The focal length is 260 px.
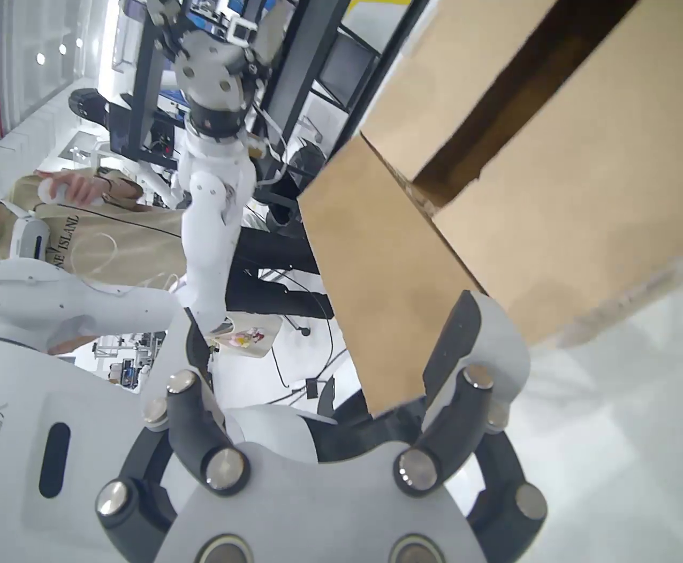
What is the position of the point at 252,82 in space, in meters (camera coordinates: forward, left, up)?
(0.274, 0.099, 0.218)

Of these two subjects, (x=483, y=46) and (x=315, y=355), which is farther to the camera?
(x=315, y=355)

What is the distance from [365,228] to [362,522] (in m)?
0.250

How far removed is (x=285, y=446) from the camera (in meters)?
0.464

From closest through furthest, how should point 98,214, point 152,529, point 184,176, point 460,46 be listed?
point 152,529 → point 460,46 → point 184,176 → point 98,214

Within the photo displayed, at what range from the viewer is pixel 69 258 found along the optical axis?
71.1 centimetres

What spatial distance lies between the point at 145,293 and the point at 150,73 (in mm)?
505

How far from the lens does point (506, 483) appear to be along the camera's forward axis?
0.069 meters

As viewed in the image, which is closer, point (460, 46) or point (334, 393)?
point (460, 46)

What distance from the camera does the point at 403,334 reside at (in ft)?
0.708

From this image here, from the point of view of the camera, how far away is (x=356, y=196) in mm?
303

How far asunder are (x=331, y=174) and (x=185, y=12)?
22.8 centimetres

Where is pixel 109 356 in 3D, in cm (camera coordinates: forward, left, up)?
(262.8, 250.8, -82.5)

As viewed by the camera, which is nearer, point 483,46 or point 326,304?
point 483,46

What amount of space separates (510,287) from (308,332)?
147.9 centimetres

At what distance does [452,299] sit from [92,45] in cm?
637.6

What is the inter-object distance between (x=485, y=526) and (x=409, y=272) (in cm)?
18.1

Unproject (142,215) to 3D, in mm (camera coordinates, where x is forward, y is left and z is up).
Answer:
(821, 664, 212)

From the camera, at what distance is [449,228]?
0.216 m

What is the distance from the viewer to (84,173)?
0.738 m

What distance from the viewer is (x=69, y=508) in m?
0.204

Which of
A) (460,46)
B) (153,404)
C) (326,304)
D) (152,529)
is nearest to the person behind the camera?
(152,529)

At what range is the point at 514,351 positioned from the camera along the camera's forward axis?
80 millimetres
